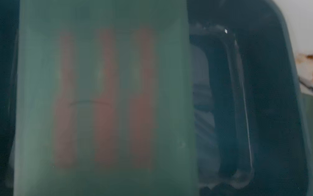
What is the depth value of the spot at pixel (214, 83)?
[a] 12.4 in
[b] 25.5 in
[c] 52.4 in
[a] 12.4 in
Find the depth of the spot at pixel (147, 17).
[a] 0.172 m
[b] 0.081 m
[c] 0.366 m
[b] 0.081 m
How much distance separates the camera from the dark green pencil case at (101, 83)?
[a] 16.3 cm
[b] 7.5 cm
[b] 7.5 cm
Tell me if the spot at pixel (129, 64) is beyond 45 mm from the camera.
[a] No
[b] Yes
[b] Yes
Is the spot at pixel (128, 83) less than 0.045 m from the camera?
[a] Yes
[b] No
[b] No
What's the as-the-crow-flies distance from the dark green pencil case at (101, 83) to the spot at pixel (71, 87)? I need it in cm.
1.2 cm
